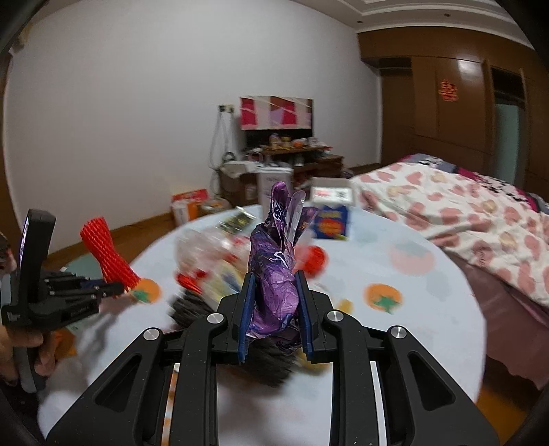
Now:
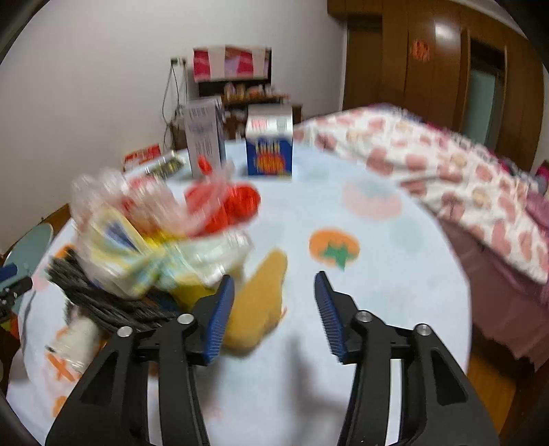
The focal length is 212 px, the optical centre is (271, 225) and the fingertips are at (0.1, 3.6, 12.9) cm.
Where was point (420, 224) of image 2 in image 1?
[449, 276]
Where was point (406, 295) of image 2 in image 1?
[436, 333]
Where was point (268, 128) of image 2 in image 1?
[331, 197]
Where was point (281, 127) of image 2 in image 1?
[341, 197]
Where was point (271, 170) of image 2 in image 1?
[332, 233]
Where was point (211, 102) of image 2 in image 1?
[283, 172]
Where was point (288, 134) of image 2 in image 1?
[346, 203]
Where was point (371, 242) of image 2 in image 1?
[411, 293]
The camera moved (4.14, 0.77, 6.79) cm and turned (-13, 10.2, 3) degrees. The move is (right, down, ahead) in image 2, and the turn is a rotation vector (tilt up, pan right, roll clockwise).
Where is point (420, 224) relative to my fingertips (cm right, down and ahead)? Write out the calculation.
Same point in image 1: (449, 276)
Lens distortion: too large to triangulate
Depth ≈ 23.3 cm
Right of the camera ≈ 20.0 cm
Down from the camera ≈ -0.1 cm
Offset = (right, down, depth) - fingertips = (20.0, -0.1, 23.3) - (0.1, 3.6, 12.9) = (19.9, -3.7, 10.4) cm
Between the fingers? no
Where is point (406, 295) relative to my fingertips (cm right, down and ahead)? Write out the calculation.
Same point in image 1: (436, 333)
Lens distortion: too large to triangulate
Depth ≈ 16.1 cm
Right of the camera ≈ 12.6 cm
Down from the camera ≈ 6.6 cm
Offset = (right, down, depth) - fingertips = (12.6, 6.6, 16.1) - (0.1, 3.6, 12.9) = (12.5, 3.0, 3.2) cm
Between the fingers? no
